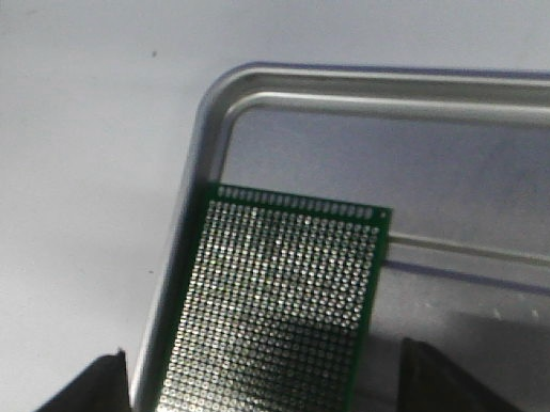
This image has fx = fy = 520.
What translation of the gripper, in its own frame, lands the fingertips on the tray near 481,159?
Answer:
right: 6.1 cm, up: 4.1 cm and forward: 5.0 cm
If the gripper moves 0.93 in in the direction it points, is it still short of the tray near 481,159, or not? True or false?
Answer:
true
